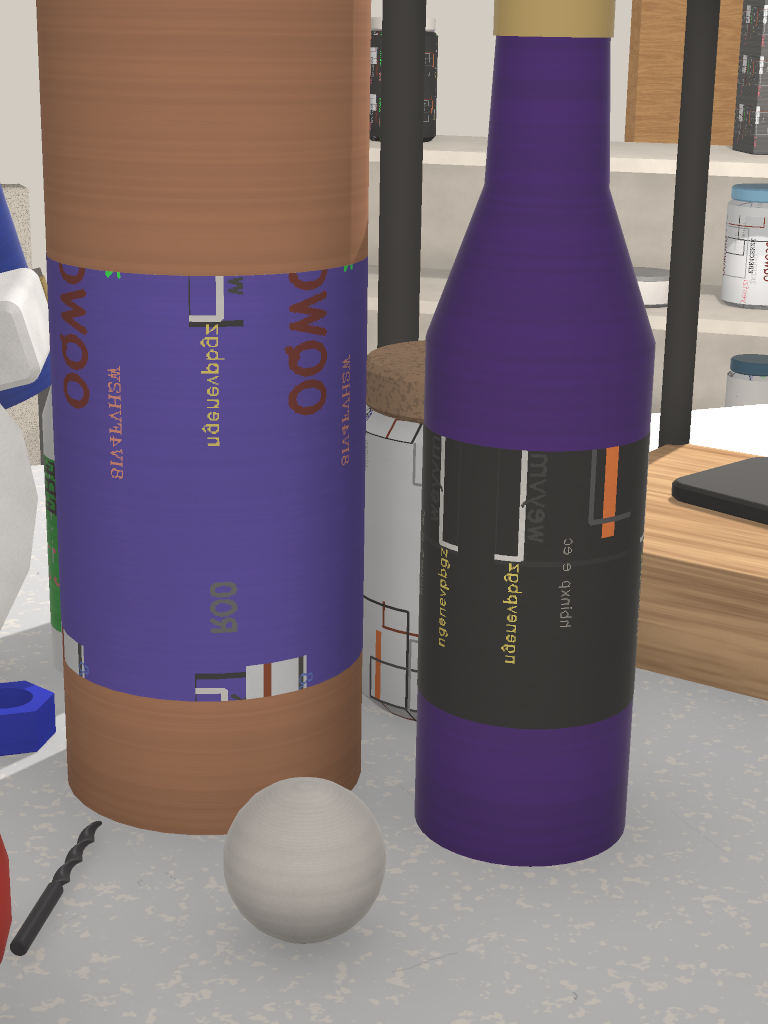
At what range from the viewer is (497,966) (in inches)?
15.71

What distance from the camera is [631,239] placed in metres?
2.036

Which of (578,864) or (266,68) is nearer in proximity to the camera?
(266,68)

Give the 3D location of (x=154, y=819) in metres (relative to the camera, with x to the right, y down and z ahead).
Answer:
(-0.064, 0.085, 0.461)

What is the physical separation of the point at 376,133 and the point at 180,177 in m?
1.568

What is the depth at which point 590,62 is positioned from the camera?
0.405 metres

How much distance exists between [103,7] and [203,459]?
114mm

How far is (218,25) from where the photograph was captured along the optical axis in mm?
400

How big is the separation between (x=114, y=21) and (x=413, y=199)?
20.5 centimetres

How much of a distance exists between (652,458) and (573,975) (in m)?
0.433

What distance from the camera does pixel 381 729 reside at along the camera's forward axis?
0.531 meters

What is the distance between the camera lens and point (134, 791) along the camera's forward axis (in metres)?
0.461

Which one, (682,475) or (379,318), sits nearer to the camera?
(379,318)

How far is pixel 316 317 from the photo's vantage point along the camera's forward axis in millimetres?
433

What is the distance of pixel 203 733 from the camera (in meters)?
0.452

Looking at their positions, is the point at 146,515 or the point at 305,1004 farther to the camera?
the point at 146,515

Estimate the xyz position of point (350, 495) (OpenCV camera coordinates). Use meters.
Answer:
(-0.009, -0.005, 0.460)
